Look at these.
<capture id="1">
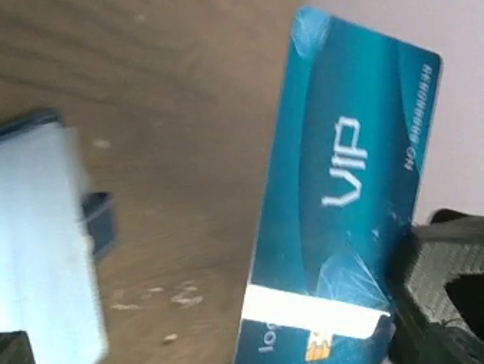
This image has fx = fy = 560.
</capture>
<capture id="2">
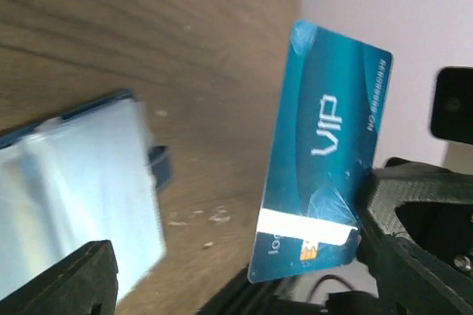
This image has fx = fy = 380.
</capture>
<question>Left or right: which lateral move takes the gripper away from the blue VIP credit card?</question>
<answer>Left.</answer>
